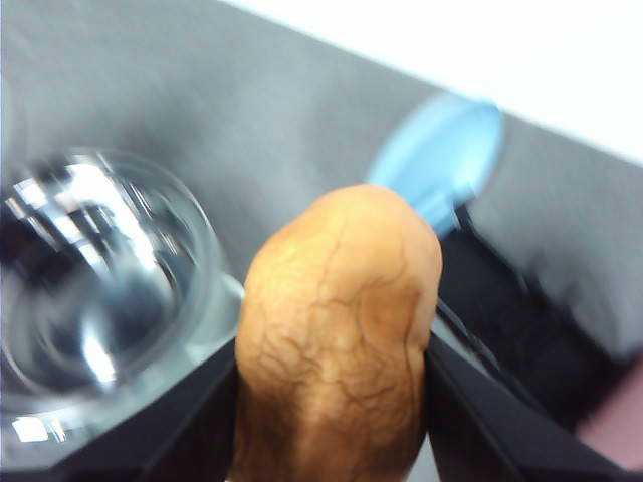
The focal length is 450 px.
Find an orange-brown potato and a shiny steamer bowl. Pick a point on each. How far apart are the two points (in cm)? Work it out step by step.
Orange-brown potato: pixel (338, 337), depth ≈ 9.7 cm
Shiny steamer bowl: pixel (91, 291), depth ≈ 46.3 cm
Difference in the image plane ≈ 24.5 cm
Depth difference = 46.3 − 9.7 = 36.6 cm
Straight-line distance = √(difference in the image plane² + depth difference²) = √(24.5² + 36.6²) = 44.0 cm
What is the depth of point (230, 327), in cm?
38.0
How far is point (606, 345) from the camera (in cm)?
51.8
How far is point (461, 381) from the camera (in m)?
0.096
